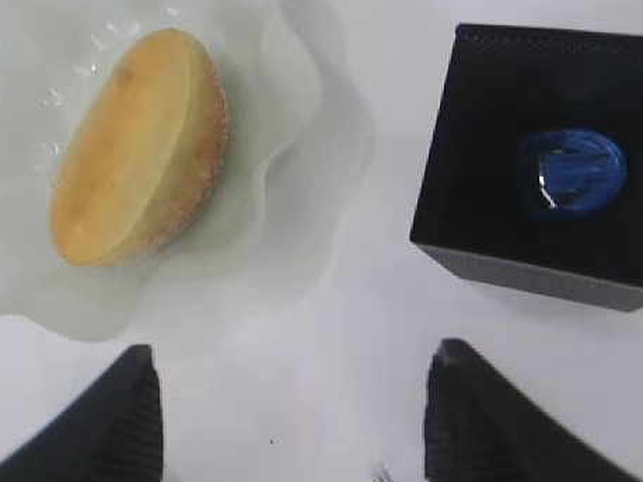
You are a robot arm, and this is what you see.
The point at (81, 450) — depth?
Answer: 8.2cm
The point at (247, 24) — depth?
Answer: 33.2cm
The white table located at (349, 315) — depth?
Answer: 31.7cm
The point at (593, 436) — depth?
Answer: 27.9cm
The point at (142, 454) — depth?
Answer: 10.3cm
